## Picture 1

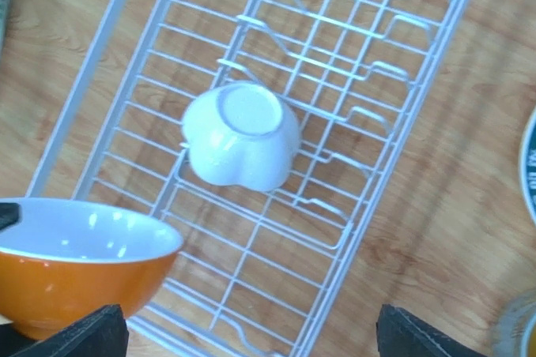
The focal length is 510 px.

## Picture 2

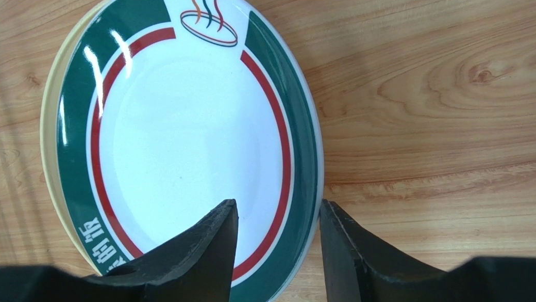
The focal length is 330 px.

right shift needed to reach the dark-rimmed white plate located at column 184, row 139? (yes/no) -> no
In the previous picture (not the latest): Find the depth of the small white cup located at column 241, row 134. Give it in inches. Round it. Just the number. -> 15
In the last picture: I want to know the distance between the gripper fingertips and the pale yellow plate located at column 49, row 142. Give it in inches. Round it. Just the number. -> 7
